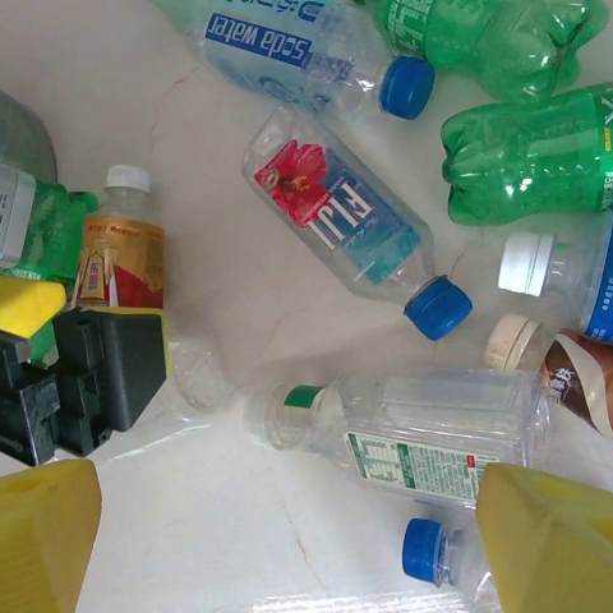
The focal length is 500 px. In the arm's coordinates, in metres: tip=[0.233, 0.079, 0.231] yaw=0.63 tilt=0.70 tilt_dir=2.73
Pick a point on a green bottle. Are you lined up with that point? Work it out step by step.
Green bottle: at (589, 150)
Going straight down, the gripper lands at: (417, 415)
Gap right in the image ≈ 0.077 m
Gap up in the image ≈ 0.119 m
Image right, in the arm's axes = (cos(yaw), sin(yaw)) = (cos(0.63), sin(0.63)) = (0.808, 0.589)
Image up, in the arm's axes = (-sin(yaw), cos(yaw)) = (-0.589, 0.808)
Move = gap right × image right + gap up × image up = 0.077 × (0.808, 0.589) + 0.119 × (-0.589, 0.808) = (-0.008, 0.142) m
Goal = tip + move = (0.233, 0.079) + (-0.008, 0.142) = (0.225, 0.221) m
Length of the move = √((-0.008)² + 0.142²) = 0.142 m
Lined up (within 0.02 m)? 0.142 ≥ 0.02, so no
